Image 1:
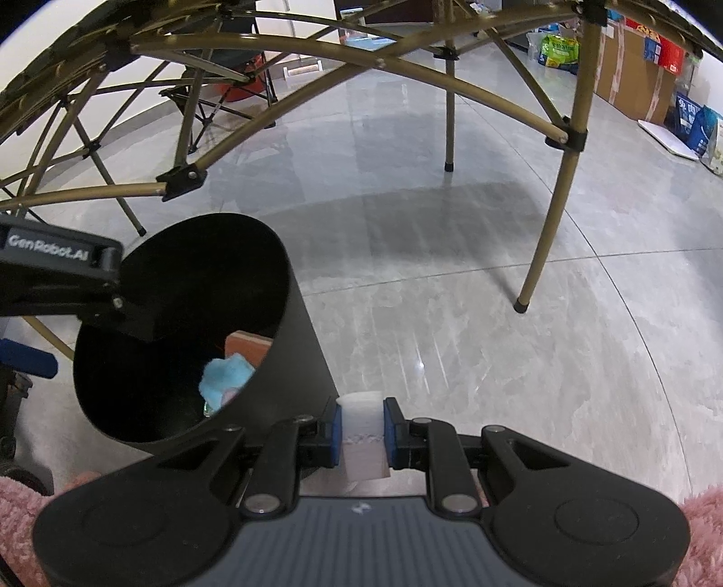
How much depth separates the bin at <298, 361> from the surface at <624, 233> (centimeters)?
approx. 35.3 centimetres

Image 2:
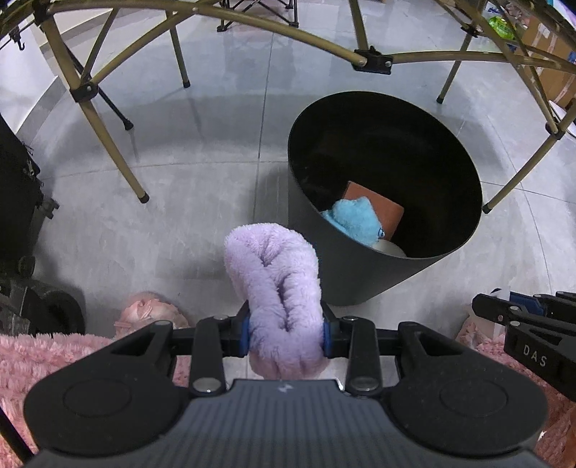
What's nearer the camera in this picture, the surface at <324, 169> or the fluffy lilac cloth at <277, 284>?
the fluffy lilac cloth at <277, 284>

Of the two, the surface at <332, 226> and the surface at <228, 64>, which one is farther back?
the surface at <228, 64>

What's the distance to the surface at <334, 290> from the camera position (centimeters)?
approx. 36.1 centimetres

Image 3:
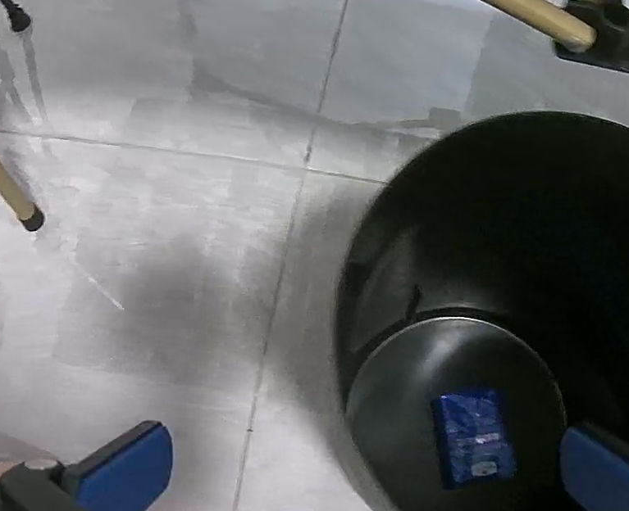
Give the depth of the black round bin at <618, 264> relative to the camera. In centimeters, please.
approx. 33.2 centimetres

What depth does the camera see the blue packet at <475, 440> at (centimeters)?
approx. 43.7 centimetres

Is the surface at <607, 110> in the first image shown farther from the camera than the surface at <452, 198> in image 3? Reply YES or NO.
YES

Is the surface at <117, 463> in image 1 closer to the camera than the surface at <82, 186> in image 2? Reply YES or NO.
YES

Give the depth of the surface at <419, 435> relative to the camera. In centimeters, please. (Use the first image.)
approx. 9.7 centimetres

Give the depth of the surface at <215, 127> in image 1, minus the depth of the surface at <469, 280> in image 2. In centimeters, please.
61.5 centimetres

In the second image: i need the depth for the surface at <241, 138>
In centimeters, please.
approx. 59.6 centimetres

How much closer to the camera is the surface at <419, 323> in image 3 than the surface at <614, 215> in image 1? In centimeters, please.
12.2 centimetres

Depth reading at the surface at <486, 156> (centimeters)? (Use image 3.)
approx. 28.0 centimetres

